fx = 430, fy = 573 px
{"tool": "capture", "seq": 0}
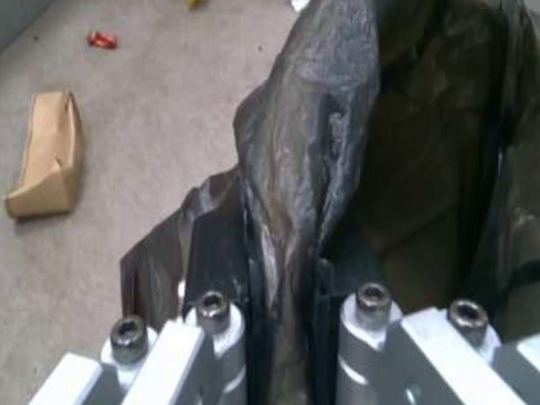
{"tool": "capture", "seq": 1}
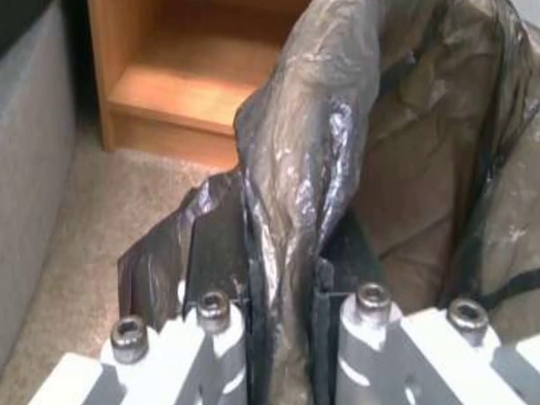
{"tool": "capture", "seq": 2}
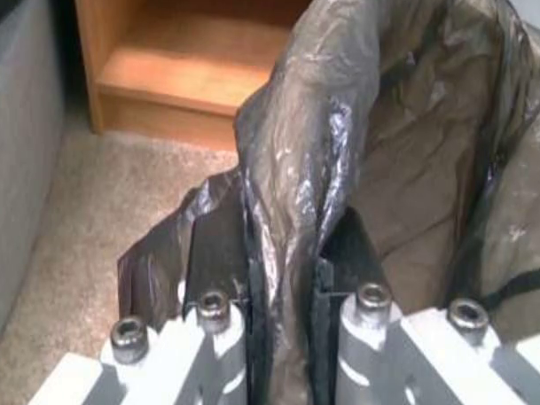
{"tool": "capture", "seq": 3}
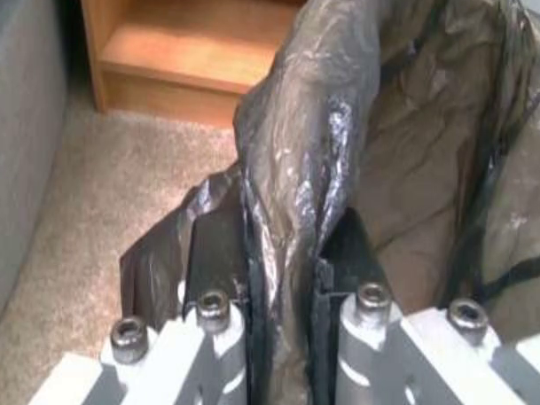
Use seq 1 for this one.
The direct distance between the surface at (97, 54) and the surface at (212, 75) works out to 6.3 in.
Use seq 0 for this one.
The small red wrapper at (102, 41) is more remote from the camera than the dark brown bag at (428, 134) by 26.2 in.
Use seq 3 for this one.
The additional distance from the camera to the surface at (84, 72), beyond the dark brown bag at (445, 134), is 15.5 in.
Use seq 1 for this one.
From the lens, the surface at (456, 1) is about 6.8 in away.
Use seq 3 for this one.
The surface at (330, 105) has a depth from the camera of 4.9 in.
